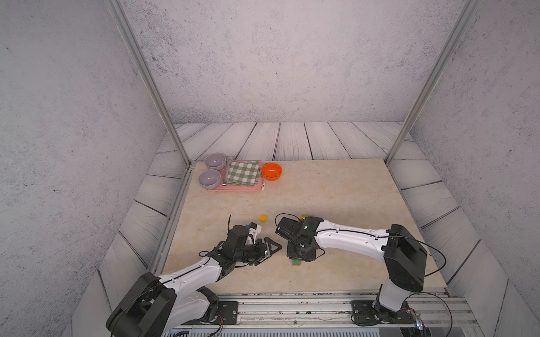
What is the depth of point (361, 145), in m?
1.20
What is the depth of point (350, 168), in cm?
121.2
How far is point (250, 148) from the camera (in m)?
1.21
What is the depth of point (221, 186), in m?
1.12
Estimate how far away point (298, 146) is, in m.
1.20
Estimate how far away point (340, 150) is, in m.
1.22
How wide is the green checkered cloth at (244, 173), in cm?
18.1
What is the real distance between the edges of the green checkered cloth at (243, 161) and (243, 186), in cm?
15.7
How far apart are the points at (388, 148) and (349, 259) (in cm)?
69.3
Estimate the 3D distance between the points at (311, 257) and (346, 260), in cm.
23.0
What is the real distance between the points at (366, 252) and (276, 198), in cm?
61.5
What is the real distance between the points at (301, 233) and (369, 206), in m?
0.58
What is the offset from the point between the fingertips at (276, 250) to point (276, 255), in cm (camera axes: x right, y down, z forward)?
0.1, 4.1, 6.5
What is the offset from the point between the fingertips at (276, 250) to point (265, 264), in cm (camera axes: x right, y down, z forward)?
-4.3, 7.0, 3.8
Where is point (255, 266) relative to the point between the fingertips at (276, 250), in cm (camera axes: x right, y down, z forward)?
-7.9, 5.1, -1.9
